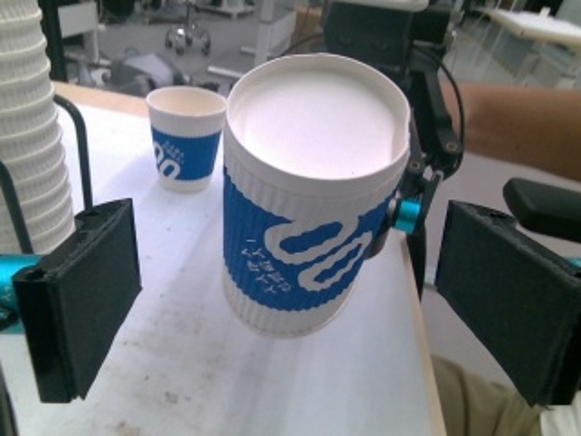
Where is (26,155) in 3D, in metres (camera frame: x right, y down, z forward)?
(-0.153, -0.036, 0.214)

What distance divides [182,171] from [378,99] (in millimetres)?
286

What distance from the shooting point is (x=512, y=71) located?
346.8 cm

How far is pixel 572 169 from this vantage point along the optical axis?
340mm

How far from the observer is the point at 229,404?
0.241 metres

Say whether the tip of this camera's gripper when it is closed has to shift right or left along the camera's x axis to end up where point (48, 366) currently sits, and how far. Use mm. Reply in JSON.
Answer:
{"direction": "left", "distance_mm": 42}

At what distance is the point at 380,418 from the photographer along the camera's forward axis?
0.836ft

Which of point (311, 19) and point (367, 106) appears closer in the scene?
point (367, 106)

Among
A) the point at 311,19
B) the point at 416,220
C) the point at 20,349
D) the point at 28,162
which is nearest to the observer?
the point at 416,220

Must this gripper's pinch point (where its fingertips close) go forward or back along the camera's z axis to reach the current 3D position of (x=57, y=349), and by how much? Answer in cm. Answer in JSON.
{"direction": "back", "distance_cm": 4.9}

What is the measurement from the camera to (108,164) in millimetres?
431

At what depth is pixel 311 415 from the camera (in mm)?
247

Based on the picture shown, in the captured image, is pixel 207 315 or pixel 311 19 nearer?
pixel 207 315

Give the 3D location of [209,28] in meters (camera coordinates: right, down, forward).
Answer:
(-0.786, -1.838, 3.742)

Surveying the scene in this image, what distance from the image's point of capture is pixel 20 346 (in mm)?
240

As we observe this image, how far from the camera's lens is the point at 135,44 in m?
2.863

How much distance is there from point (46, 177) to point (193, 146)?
16.2 cm

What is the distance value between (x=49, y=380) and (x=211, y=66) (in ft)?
9.707

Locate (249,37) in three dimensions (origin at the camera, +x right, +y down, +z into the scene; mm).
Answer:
(-390, -1701, 3676)

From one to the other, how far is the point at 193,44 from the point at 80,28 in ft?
3.707

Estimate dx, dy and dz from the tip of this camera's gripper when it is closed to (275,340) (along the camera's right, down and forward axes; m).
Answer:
(-0.010, 0.081, 0.171)

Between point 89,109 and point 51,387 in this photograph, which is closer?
point 51,387

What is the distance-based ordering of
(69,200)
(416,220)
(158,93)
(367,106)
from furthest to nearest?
1. (158,93)
2. (69,200)
3. (416,220)
4. (367,106)

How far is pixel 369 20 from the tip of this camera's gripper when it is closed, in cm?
13.4

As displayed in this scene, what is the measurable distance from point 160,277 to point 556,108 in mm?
334

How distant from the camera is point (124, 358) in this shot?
0.816 ft

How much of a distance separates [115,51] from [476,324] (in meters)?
3.100
